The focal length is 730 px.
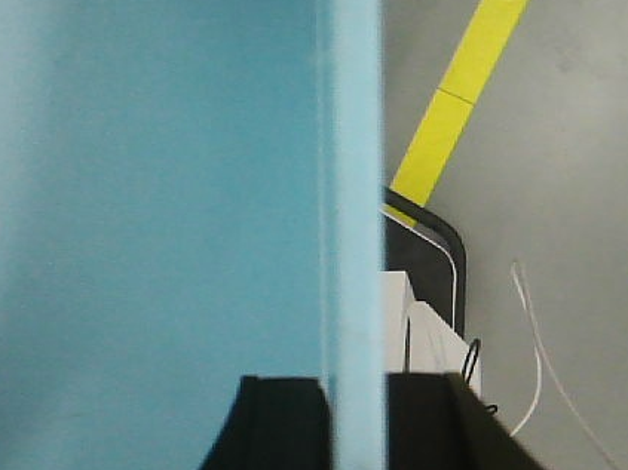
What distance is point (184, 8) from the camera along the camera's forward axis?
202mm

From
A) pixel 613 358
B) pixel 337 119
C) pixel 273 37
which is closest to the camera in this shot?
pixel 337 119

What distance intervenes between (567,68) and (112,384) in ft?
3.10

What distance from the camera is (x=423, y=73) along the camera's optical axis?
1065 mm

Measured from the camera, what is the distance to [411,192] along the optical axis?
1167 mm

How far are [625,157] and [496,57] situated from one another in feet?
0.76

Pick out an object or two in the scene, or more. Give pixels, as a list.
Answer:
- loose white cable [545, 353]

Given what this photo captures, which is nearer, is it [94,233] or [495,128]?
[94,233]

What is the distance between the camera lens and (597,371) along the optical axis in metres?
1.00

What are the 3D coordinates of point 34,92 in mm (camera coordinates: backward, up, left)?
(-205, 39, 76)

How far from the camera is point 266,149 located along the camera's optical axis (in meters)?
0.20

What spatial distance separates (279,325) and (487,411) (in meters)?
0.11

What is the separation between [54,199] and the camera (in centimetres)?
20.6

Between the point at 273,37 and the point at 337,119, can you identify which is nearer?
the point at 337,119

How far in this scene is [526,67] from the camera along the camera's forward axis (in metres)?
1.00

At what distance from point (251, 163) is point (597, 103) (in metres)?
0.92

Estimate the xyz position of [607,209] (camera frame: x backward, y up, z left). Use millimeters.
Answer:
(-1006, 35, -407)

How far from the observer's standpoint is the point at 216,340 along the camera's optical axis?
0.679ft
